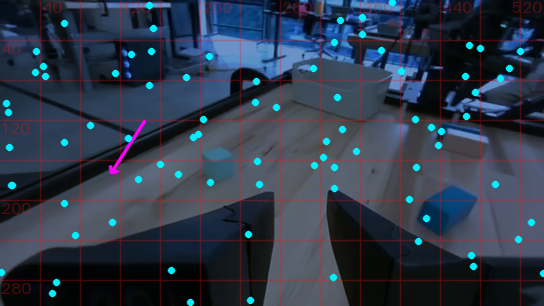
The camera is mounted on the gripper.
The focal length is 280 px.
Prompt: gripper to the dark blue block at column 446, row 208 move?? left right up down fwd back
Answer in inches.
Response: right by 6.6; down by 3.6; forward by 5.9

